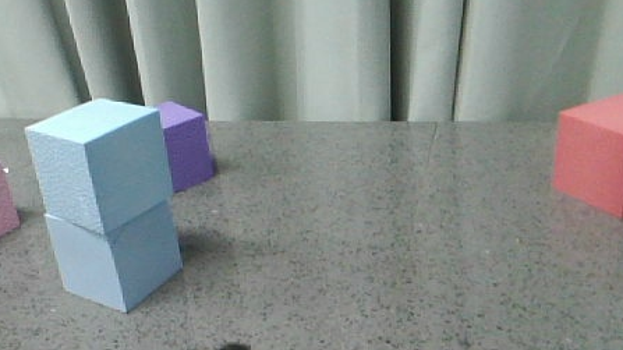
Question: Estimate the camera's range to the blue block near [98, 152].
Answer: That's 39.6 cm.

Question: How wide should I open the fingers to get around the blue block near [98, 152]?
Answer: Approximately 8.1 cm.

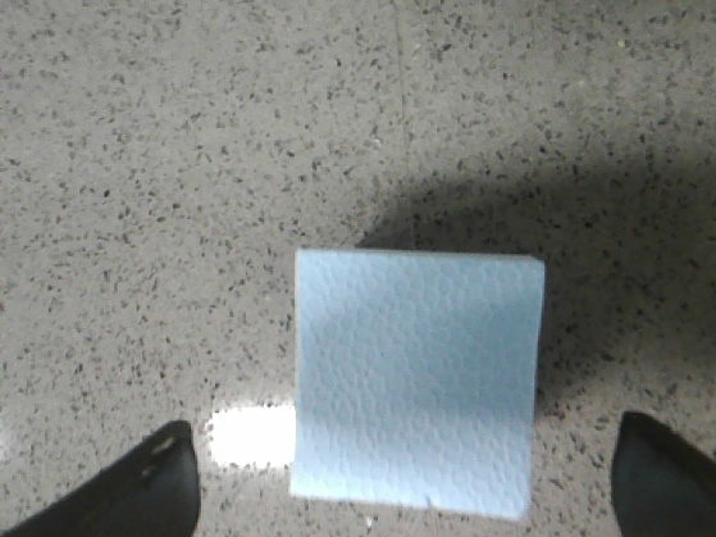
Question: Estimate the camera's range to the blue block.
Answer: That's 15.0 cm.

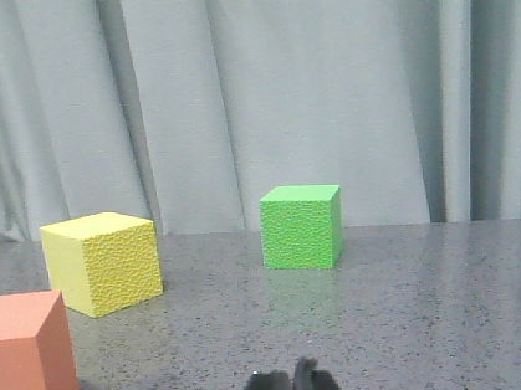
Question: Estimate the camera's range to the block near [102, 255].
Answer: That's 43.8 cm.

